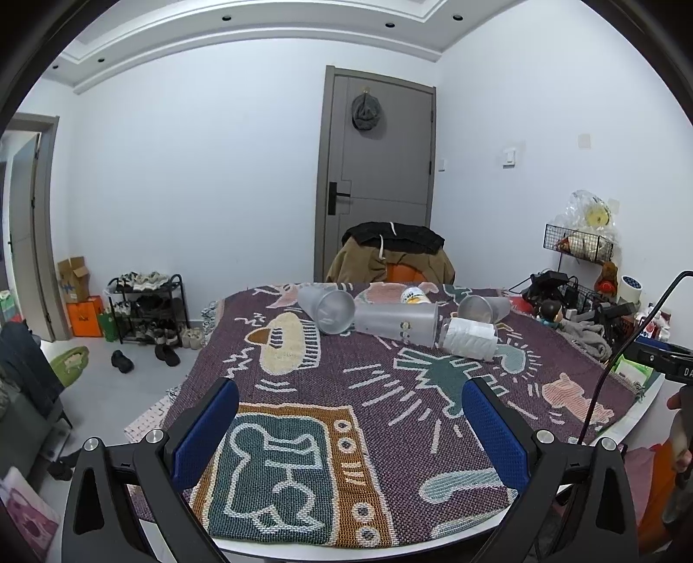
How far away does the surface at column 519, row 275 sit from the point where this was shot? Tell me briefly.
The distance from the camera to the surface at column 519, row 275 is 43.7 inches.

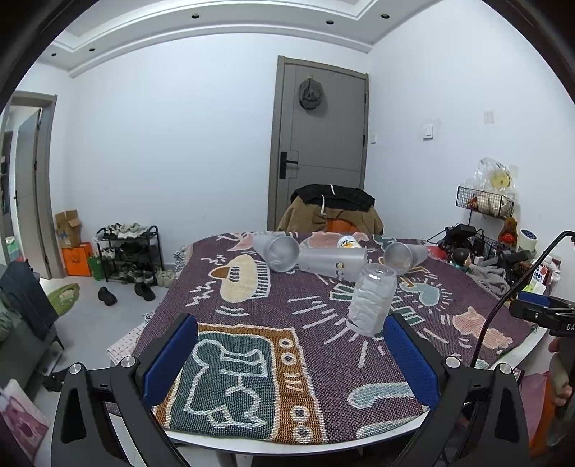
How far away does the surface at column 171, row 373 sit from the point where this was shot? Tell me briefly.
The distance from the camera to the surface at column 171, row 373 is 2.9 inches.

